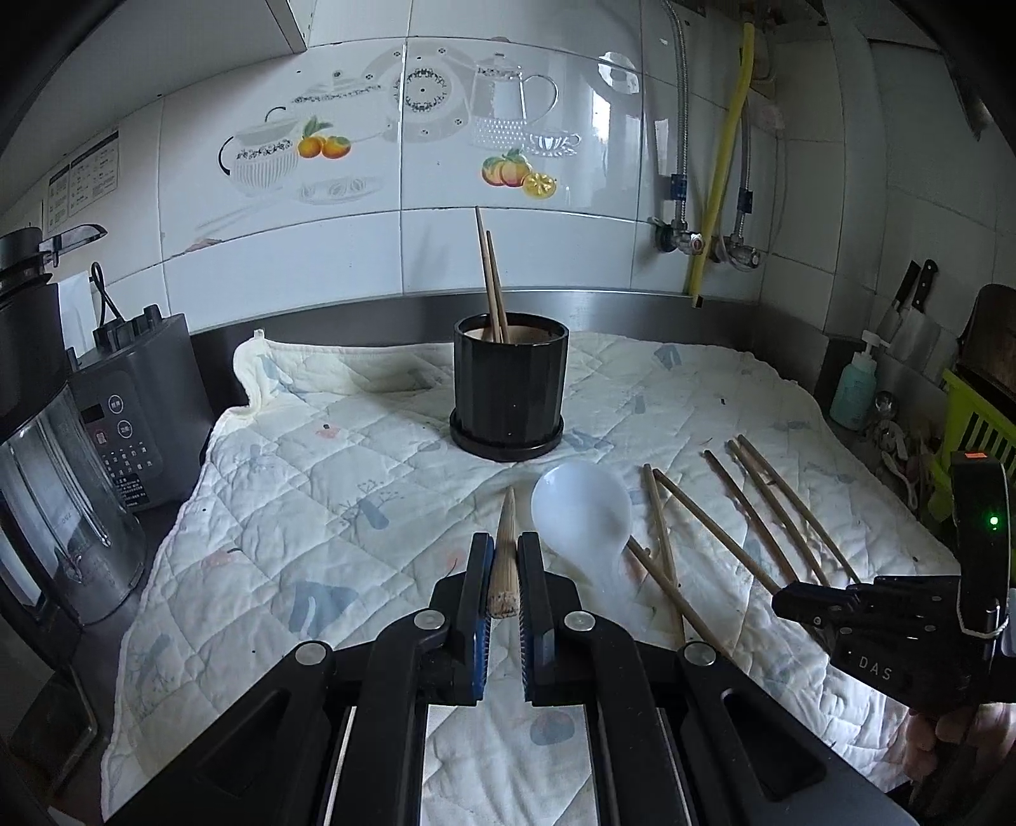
Q1. For a person standing where the camera is and facing the same way, which hand, right or left, is farther from the cloth located at (317, 483)?
A1. Right.

Q2. Should someone behind the camera, looking the same way, grab the cloth located at (317, 483) with their right or left hand if they want to reach across their body?
A2. Right.

